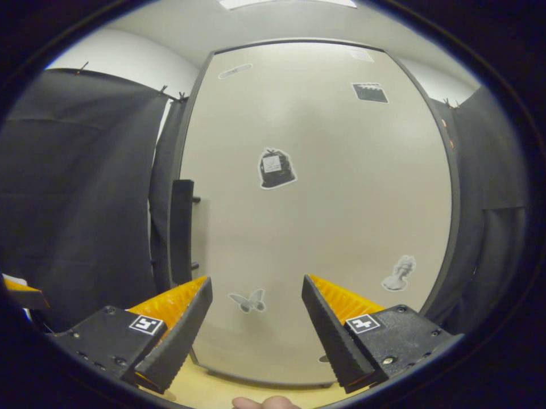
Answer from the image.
How far is pixel (261, 130) from pixel (254, 196)? Measure in centimetres.
Answer: around 9.2 centimetres
What's nearer the camera in this picture, pixel (261, 130) or pixel (363, 166)?
Answer: pixel (363, 166)
How much farther than pixel (375, 233) is pixel (254, 196) from the camera? Measure in centimetres.
Answer: around 3.3 centimetres
Please tell me the depth of pixel (153, 173) as seen from the camera. Measure in centimetres.
Answer: around 87.0 centimetres
Is the distance from the camera to pixel (305, 296) smaller than the distance from the camera to pixel (343, 318)?
Answer: no
